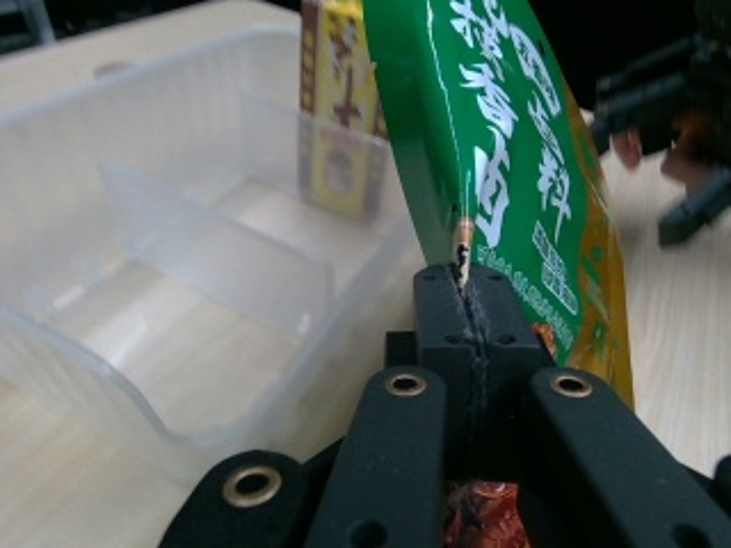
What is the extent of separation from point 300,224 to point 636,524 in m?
0.285

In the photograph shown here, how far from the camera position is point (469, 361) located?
7.7 centimetres

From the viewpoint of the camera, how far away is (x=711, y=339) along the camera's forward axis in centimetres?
28.3

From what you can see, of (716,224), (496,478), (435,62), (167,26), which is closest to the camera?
(496,478)

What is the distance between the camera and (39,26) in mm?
1620

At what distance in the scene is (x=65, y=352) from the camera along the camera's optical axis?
5.34 inches

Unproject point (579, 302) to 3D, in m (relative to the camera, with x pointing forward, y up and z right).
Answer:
(0.162, -0.010, 0.072)

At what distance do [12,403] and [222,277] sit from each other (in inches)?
3.81

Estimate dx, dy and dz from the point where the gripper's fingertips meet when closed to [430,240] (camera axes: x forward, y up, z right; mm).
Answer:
(24, 17, -3)

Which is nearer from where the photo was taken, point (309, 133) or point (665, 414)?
point (665, 414)

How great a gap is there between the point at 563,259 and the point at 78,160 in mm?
216

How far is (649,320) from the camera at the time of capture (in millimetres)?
289

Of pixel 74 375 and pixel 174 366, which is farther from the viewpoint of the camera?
pixel 174 366

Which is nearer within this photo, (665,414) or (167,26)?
(665,414)

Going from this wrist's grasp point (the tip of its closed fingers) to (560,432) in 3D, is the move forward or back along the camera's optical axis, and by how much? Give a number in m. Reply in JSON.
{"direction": "back", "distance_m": 0.053}

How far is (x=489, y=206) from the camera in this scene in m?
0.120

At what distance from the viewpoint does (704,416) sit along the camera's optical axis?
24.2 cm

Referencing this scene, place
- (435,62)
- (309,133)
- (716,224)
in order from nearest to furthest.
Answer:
(435,62)
(309,133)
(716,224)

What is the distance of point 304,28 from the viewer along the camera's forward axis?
26.2 centimetres

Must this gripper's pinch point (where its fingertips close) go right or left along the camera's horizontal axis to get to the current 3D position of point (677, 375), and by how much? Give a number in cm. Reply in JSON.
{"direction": "right", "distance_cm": 15.3}

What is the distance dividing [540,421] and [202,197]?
287mm

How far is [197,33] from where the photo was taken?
0.522 m

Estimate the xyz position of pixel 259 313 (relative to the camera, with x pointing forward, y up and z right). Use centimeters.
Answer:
(25.0, -2.0, -5.1)

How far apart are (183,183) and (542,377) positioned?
0.273m

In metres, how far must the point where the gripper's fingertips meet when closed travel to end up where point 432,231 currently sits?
0.028

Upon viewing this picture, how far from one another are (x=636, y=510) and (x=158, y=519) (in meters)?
0.189

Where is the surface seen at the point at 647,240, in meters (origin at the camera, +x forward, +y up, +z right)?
(0.347, 0.025, 0.209)
